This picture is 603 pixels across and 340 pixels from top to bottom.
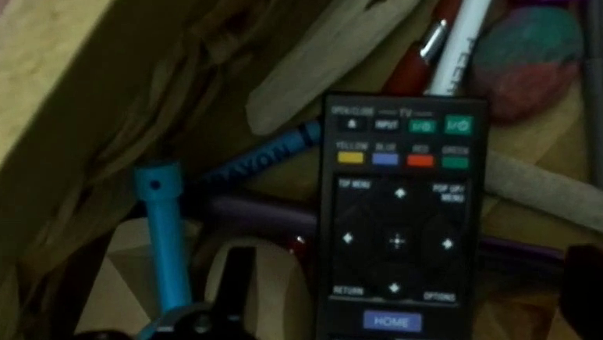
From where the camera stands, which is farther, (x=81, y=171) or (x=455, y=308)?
(x=455, y=308)

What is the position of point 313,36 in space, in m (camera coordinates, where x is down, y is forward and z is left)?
(-0.042, 0.181, -0.004)

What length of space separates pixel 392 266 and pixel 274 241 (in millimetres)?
47

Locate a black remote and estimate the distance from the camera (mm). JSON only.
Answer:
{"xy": [395, 242], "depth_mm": 165}

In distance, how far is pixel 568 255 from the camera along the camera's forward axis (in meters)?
0.157

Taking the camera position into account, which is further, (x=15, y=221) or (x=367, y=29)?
(x=367, y=29)

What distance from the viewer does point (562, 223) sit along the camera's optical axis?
0.196 meters

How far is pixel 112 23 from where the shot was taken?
0.085m

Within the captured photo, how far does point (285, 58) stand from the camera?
185 mm

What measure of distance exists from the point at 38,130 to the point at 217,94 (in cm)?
11.0

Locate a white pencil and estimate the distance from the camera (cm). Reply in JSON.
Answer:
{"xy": [477, 2], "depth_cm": 17.4}

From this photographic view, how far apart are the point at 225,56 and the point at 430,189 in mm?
68

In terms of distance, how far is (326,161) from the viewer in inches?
6.45

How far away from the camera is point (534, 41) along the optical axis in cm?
17.3

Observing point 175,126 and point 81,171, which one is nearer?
point 81,171

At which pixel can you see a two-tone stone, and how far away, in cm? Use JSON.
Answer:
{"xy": [528, 62], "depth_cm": 17.4}

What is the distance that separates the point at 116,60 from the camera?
0.327ft

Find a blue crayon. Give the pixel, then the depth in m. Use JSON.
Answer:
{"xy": [263, 157], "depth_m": 0.193}

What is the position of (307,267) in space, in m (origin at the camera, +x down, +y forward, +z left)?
(0.034, 0.197, -0.002)

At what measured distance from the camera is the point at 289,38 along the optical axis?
7.47 inches

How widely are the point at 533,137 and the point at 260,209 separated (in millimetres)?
95
